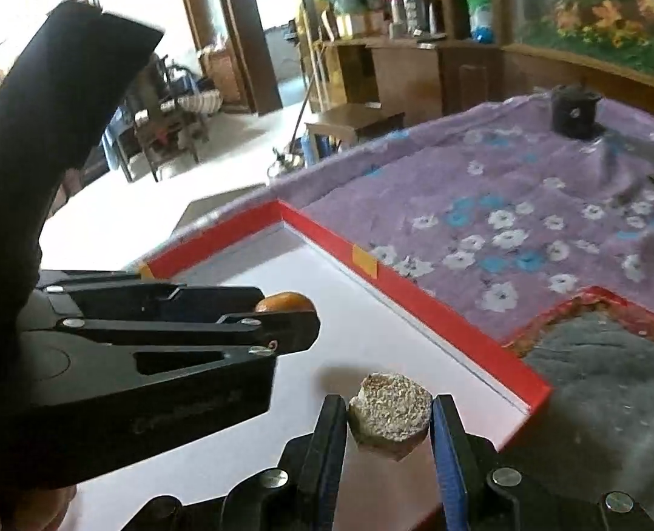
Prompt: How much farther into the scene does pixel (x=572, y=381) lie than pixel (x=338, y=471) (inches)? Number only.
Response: 2.3

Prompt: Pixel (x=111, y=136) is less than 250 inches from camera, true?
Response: Yes.

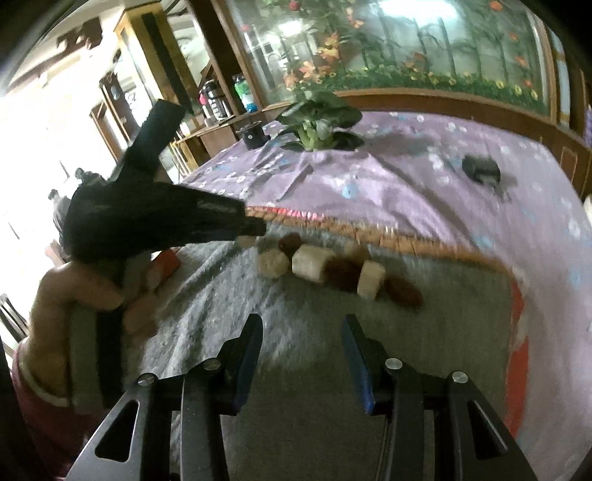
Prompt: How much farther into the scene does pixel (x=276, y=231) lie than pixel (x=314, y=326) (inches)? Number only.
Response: 3.2

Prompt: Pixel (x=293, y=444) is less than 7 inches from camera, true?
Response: Yes.

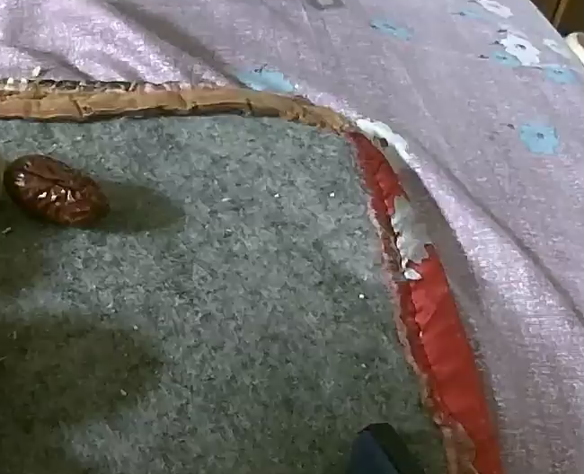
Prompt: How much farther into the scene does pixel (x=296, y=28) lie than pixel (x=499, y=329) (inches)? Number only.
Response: 4.1

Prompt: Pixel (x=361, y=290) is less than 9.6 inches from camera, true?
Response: Yes.

